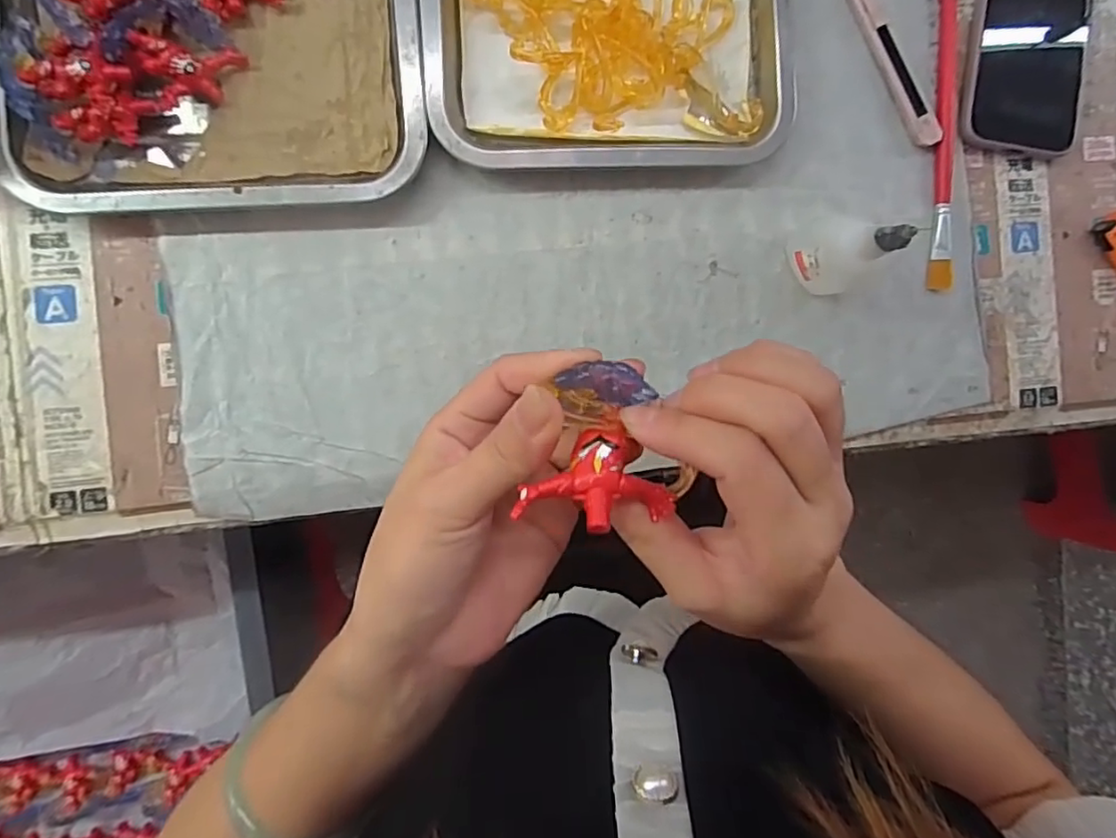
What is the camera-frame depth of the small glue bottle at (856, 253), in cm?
32.4
